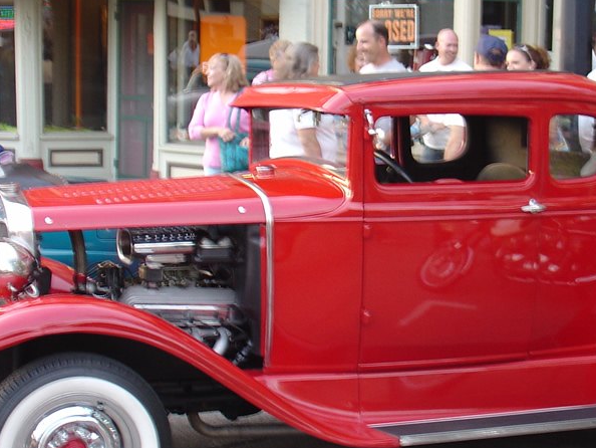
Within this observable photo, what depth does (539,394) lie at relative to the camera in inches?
212

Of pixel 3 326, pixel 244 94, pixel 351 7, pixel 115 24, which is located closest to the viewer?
pixel 3 326

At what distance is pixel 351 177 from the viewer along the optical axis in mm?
5114

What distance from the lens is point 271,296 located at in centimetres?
507

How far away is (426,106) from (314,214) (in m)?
0.68

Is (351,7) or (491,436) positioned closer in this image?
(491,436)

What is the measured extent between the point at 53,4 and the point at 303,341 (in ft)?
36.8

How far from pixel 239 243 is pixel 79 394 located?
3.12 ft

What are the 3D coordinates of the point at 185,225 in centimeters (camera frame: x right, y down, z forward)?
(-45, 1, 508)

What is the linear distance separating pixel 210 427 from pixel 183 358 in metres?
0.57

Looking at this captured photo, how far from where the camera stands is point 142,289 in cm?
527

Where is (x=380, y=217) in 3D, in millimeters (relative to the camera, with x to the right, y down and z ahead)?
(340, -27, 5114)

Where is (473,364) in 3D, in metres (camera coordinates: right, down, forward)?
(0.75, 0.60, 5.34)

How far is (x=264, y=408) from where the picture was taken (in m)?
4.94

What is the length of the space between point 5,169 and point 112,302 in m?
3.38

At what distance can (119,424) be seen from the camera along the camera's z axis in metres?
4.78

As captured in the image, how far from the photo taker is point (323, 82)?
5.47m

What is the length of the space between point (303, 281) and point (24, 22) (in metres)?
11.2

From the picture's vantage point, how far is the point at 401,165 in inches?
223

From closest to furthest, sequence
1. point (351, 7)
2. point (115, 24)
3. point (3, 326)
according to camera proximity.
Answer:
point (3, 326) → point (351, 7) → point (115, 24)

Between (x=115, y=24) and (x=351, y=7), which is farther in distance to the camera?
(x=115, y=24)

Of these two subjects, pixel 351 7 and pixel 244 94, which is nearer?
pixel 244 94

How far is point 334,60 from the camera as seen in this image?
503 inches
